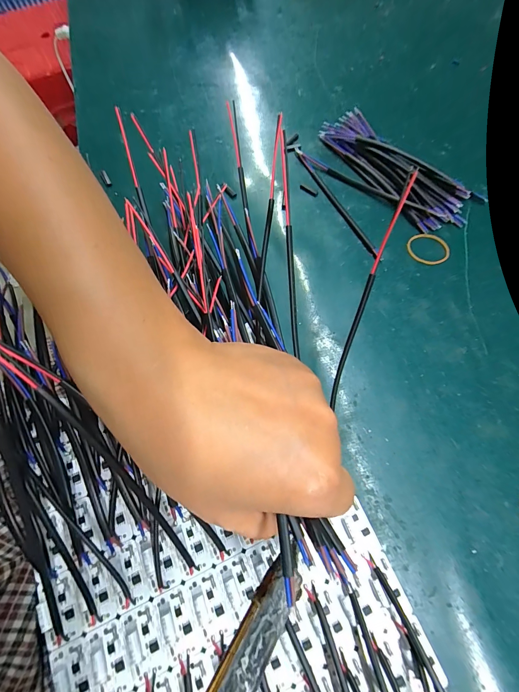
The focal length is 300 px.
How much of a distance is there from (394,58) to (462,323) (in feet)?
1.085

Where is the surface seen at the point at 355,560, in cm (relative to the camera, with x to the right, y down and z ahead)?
(5.9, 13.1, 18.5)

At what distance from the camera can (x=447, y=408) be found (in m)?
0.218

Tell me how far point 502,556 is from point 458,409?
0.301 ft

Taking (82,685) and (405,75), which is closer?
(82,685)

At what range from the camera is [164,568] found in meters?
0.183

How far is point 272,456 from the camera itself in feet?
0.375

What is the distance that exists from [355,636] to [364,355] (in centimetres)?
17.1

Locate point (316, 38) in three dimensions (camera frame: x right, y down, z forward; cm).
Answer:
(6.8, -36.4, 35.7)

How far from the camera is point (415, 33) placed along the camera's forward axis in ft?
1.200

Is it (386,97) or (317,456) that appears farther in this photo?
(386,97)

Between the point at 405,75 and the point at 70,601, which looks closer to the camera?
the point at 70,601

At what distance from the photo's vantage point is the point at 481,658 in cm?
17.2

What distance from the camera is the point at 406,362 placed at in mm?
228

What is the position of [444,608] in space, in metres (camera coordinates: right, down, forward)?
(0.110, 0.157, 0.180)

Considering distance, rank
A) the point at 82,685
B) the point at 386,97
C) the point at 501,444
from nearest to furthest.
1. the point at 82,685
2. the point at 501,444
3. the point at 386,97

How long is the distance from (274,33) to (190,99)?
146 mm

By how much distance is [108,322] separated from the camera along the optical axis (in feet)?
0.380

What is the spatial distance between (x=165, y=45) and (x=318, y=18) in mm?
188

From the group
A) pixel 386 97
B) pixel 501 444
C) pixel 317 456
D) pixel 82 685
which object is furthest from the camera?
pixel 386 97

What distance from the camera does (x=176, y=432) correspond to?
0.377 feet

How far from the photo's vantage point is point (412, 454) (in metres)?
0.208

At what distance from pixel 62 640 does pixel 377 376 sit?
9.95 inches
